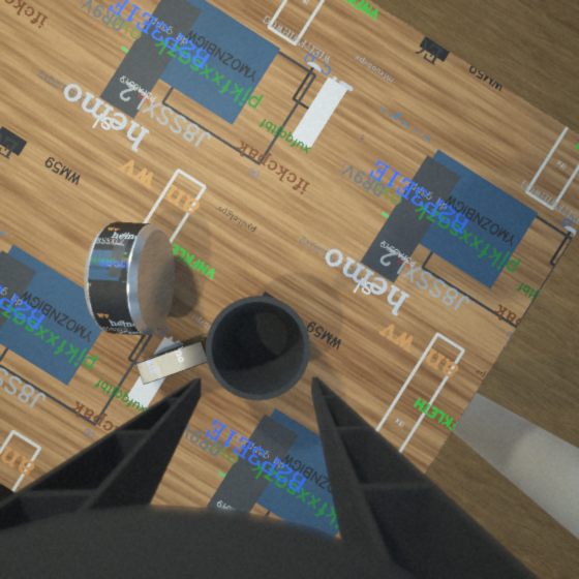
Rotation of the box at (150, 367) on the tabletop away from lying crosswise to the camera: 20 deg
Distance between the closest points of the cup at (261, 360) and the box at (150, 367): 10mm
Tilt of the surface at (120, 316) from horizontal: 39 deg
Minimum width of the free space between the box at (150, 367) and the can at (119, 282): 19mm
